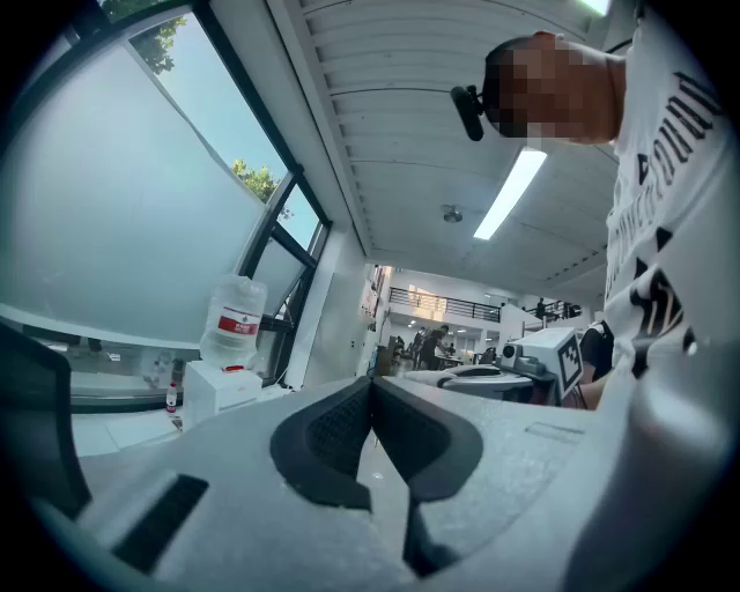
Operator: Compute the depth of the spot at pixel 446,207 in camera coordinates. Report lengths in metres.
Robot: 1.990 metres
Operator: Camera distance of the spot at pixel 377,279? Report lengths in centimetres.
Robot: 458.9 centimetres
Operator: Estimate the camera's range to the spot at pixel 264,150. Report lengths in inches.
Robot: 43.4 inches
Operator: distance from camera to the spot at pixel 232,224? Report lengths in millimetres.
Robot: 1064 millimetres
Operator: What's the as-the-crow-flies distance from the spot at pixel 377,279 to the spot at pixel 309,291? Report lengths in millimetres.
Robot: 2671 millimetres
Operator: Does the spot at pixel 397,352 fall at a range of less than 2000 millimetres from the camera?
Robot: no
